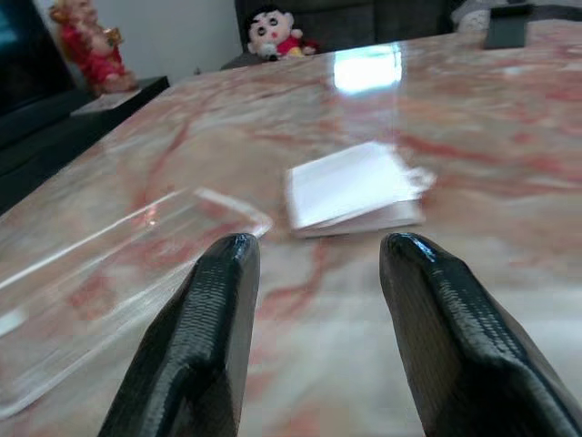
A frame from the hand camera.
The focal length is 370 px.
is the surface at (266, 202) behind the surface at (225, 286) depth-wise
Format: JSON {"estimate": true}
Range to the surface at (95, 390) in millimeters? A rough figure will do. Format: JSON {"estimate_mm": 179}
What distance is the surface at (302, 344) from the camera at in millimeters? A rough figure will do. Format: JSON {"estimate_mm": 185}
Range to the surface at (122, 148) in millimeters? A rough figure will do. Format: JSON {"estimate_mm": 499}
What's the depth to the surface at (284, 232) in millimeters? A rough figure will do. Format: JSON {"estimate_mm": 267}
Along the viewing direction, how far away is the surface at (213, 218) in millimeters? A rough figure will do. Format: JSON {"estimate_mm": 296}
